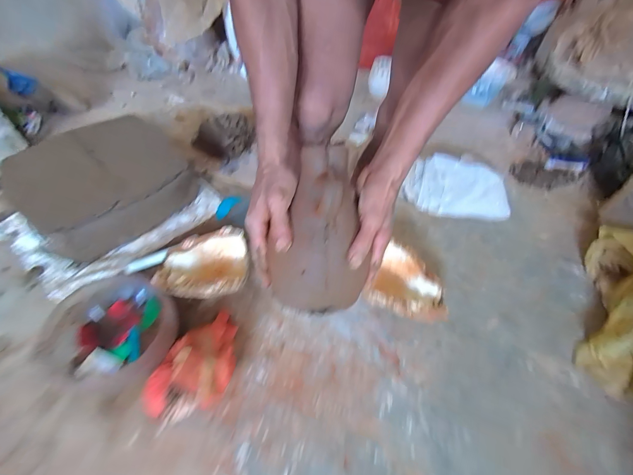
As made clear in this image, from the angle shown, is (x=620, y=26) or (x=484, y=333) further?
(x=620, y=26)

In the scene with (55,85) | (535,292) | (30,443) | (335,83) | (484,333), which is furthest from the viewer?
(55,85)

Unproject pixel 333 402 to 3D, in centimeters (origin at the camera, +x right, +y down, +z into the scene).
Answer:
(3.6, 36.5, 68.5)

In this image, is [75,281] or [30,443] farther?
[75,281]

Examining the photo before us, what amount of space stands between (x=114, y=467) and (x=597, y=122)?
199.6cm

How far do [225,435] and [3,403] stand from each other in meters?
0.476

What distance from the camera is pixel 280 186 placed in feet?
1.234

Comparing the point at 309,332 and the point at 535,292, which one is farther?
the point at 535,292

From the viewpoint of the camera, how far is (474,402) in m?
0.711

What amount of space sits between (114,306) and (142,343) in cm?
12.7

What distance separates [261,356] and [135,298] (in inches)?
13.49

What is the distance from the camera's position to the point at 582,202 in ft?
3.800

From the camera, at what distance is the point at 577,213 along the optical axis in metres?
1.132

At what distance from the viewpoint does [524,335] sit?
32.19 inches

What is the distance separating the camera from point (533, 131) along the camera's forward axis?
1.323 m

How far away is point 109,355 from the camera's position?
0.683 meters

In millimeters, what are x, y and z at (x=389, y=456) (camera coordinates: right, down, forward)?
(146, 443, 631)

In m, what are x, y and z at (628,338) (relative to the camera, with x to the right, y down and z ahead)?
(0.752, 0.244, 0.760)

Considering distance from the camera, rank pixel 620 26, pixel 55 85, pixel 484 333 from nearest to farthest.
pixel 484 333, pixel 620 26, pixel 55 85

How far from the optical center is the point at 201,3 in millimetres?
1446

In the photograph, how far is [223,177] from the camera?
3.589 feet

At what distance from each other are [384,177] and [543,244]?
93.4 centimetres

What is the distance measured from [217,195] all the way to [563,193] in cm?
128.8
